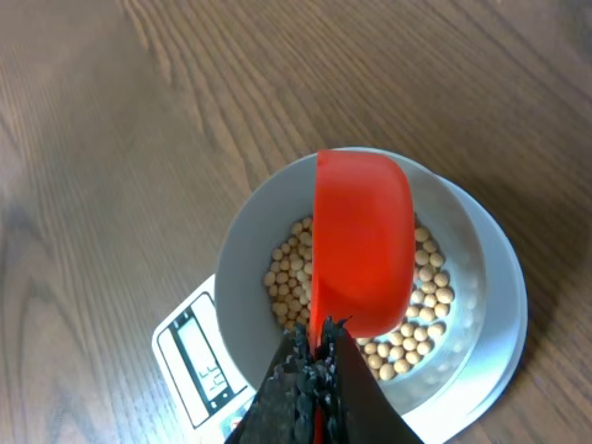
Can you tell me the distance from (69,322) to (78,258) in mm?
55

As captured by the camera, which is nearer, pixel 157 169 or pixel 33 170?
pixel 157 169

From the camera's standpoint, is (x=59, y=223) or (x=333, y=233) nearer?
(x=333, y=233)

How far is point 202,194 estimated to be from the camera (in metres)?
0.319

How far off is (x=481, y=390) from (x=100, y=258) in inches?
11.93

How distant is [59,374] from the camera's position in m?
0.324

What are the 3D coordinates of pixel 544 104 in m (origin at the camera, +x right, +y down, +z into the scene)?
(0.151, -0.071, 0.237)

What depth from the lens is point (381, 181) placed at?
12.3cm

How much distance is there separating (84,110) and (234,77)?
178 mm

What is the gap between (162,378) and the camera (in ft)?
0.939

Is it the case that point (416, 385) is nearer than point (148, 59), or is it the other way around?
point (416, 385)

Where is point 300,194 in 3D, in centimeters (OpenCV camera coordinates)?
(0.2, -1.4, 20.7)

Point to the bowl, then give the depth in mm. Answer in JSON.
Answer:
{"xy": [241, 265], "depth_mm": 205}

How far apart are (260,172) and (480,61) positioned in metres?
0.169

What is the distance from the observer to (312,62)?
12.37 inches

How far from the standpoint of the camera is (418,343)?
188 millimetres

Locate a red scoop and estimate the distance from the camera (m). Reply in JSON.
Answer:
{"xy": [364, 241], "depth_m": 0.115}

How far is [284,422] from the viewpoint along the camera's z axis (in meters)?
0.062

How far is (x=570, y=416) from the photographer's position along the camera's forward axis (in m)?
0.191
